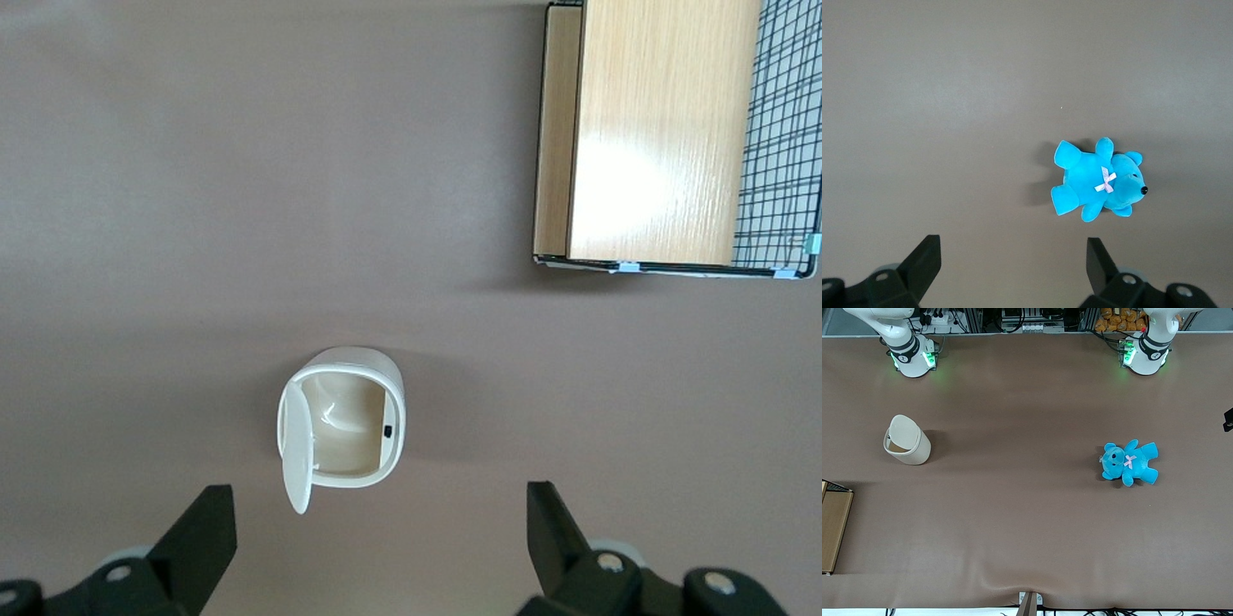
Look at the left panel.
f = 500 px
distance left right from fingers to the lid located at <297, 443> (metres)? left by 0.116
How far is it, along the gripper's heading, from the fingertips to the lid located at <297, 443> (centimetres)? 34.4
